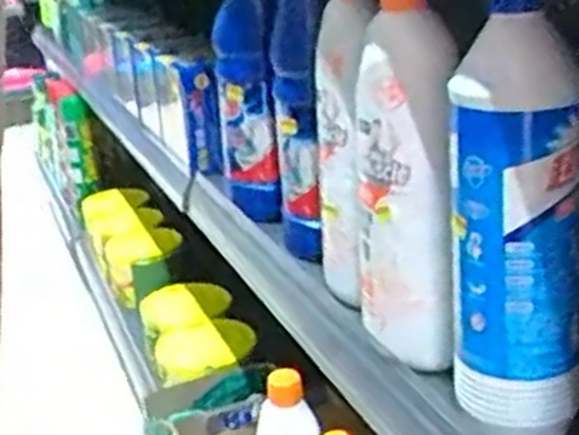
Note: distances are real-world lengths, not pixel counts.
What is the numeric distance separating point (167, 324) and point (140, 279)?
325 millimetres

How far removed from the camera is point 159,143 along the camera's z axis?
117.3 cm

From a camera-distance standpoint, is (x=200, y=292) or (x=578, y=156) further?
(x=200, y=292)

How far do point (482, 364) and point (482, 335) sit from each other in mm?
18

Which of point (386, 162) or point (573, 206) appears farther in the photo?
point (386, 162)

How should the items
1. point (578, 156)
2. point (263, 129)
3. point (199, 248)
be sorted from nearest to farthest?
point (578, 156) → point (263, 129) → point (199, 248)

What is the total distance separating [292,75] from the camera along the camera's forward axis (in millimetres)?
746

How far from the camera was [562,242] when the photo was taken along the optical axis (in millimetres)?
482

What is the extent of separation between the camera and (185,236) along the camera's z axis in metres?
1.61

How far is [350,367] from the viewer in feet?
2.13

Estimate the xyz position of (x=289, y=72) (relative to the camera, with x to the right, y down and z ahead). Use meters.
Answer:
(0.000, -0.123, 0.751)

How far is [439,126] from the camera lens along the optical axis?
0.53m

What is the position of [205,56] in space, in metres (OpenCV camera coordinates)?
(-0.096, -0.183, 1.008)

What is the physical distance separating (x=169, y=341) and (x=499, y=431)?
2.659 ft

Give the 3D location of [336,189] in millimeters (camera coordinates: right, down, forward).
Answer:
(36, -21, 678)

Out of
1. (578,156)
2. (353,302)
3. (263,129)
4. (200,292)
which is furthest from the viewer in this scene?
(200,292)

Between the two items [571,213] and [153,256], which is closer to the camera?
[571,213]

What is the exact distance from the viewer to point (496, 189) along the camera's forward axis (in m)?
0.46

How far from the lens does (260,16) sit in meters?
0.80

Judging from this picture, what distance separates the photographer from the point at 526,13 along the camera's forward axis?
445 millimetres

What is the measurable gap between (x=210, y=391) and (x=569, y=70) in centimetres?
77.6

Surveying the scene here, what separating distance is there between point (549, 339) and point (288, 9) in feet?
1.26

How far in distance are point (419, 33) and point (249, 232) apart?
1.251ft
